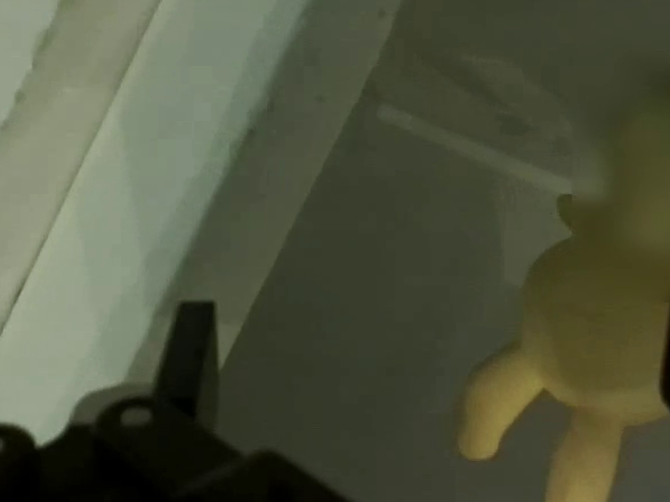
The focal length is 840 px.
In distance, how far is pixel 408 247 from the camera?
56.8cm

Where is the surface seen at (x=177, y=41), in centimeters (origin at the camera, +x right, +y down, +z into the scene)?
(-3.5, -4.7, 18.4)

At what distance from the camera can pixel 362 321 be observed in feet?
1.904

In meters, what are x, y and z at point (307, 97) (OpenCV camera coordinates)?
(-0.006, -0.032, 0.175)

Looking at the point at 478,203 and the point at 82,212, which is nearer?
the point at 82,212

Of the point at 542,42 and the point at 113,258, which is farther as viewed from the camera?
the point at 542,42

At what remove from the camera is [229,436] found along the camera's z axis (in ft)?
2.080

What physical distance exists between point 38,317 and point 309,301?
0.418 m

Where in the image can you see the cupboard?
(206,77)

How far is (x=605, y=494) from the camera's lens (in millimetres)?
233

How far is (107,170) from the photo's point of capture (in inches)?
7.42

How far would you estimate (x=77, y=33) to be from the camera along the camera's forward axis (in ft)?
0.598

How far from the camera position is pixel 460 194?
0.550 meters

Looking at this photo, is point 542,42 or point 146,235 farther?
point 542,42

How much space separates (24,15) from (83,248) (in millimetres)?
54

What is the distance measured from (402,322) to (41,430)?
1.297 ft

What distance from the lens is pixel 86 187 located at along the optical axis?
0.631 feet

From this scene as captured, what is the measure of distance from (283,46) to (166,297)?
5.6cm

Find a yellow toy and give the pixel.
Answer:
(594,333)
